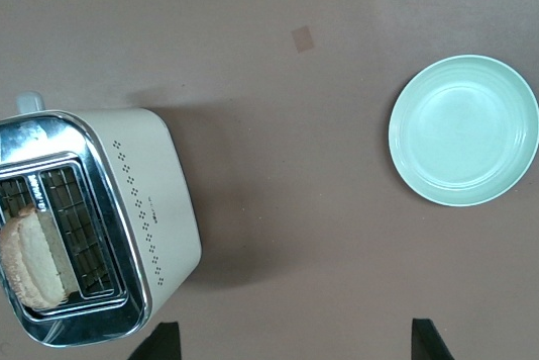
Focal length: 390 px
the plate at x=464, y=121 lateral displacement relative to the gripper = 201 millimeters right
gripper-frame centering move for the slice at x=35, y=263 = 269 millimeters left, then 36 millimeters down
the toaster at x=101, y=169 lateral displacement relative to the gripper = 208 millimeters left
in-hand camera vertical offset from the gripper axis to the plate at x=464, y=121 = 110 millimeters up
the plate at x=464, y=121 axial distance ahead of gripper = 374 millimeters
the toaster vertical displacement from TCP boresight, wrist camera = 55 millimeters up
